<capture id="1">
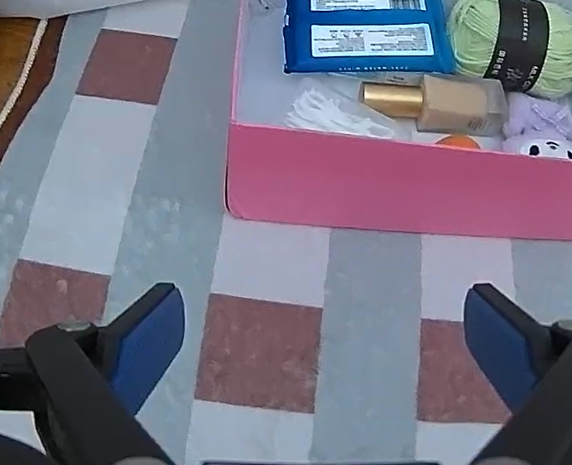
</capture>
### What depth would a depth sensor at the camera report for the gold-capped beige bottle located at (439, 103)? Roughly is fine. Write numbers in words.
forty-three centimetres

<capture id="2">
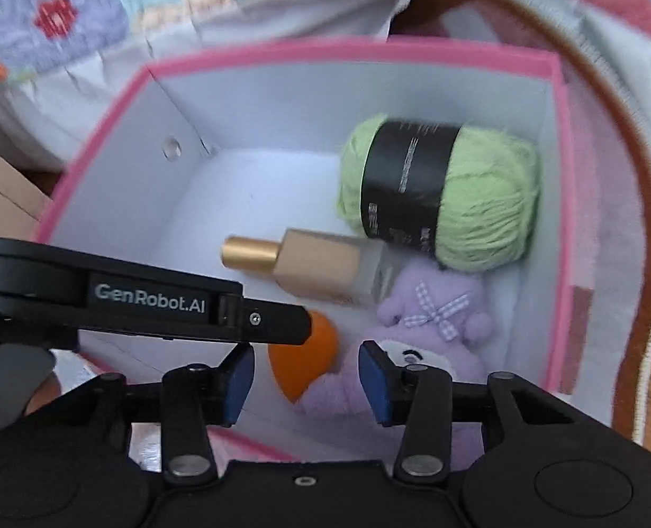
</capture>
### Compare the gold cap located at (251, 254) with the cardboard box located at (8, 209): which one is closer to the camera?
the gold cap

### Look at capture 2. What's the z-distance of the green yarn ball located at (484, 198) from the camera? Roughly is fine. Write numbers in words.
eighteen centimetres

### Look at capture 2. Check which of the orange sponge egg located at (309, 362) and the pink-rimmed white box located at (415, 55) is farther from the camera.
the orange sponge egg

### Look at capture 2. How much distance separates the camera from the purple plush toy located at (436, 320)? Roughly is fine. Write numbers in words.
twenty centimetres

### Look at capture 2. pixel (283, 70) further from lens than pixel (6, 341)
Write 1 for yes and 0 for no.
1

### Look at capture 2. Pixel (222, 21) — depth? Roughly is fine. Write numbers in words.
twenty-seven centimetres

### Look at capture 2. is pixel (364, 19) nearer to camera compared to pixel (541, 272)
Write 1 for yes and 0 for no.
0

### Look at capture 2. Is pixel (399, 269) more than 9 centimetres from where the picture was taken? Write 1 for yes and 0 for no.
1

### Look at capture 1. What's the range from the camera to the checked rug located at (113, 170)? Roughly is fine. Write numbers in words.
forty-two centimetres

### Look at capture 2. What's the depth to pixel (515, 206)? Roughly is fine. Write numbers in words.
eighteen centimetres

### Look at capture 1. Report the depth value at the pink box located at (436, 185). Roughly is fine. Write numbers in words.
thirty-six centimetres

